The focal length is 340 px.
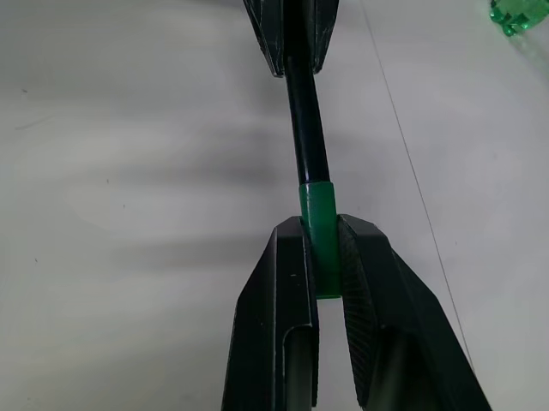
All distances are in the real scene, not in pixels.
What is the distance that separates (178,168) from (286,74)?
92 millimetres

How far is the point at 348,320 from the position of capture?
3.15 inches

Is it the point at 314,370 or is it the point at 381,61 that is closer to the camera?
the point at 314,370

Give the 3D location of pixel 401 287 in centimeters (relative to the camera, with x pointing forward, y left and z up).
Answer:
(6.6, -2.6, -1.6)

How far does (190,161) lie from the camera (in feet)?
0.619

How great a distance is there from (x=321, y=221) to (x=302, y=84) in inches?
1.86

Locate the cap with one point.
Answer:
[318,224]

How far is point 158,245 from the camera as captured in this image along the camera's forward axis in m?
0.166

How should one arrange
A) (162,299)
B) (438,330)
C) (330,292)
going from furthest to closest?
(162,299), (330,292), (438,330)

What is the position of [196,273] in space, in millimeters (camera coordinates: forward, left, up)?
(167, 36, -34)

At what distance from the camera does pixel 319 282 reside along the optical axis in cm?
9.0

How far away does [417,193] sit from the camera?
269 mm

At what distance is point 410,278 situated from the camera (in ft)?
0.224

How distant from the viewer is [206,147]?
0.638 ft

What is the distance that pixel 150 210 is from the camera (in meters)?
0.171

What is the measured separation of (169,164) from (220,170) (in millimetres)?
28

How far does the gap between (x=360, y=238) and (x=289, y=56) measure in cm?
7.1

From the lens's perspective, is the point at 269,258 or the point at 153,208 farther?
the point at 153,208
